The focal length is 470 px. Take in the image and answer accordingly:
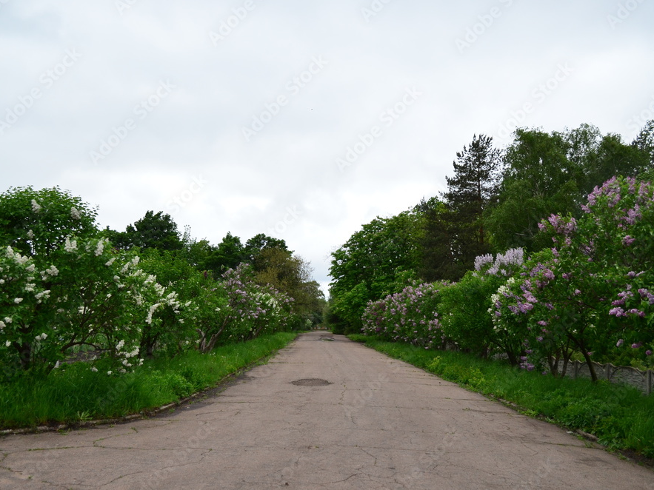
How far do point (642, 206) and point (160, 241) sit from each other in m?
60.5

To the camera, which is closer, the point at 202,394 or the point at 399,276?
the point at 202,394

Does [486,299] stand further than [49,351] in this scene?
Yes

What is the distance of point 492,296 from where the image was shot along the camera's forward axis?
12.1 meters

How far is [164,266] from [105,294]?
5393 mm

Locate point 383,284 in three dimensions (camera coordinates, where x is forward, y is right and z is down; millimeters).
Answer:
(40527, 4846, 3420)

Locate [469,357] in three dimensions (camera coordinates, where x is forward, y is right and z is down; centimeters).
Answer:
(1726, 521, 412)

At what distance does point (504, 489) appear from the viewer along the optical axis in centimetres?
480

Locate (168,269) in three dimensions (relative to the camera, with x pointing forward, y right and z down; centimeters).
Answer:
(1321, -444, 68)

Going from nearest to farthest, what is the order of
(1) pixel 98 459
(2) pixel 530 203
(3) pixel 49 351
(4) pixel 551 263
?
1. (1) pixel 98 459
2. (3) pixel 49 351
3. (4) pixel 551 263
4. (2) pixel 530 203

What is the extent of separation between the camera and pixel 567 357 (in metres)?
11.9

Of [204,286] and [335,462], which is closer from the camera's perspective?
[335,462]

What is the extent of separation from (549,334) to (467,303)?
17.3 ft

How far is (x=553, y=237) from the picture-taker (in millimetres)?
9410

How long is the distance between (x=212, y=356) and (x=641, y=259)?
11.9 metres

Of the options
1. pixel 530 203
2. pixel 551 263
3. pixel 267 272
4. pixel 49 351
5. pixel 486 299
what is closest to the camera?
pixel 49 351

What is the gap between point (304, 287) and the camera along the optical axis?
60470 mm

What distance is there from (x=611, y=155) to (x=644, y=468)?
36552mm

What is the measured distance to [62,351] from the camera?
24.7ft

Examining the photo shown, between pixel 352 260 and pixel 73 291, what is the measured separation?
122ft

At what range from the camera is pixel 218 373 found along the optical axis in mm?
12744

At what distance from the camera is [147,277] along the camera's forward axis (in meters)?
9.78

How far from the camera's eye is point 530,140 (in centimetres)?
3749
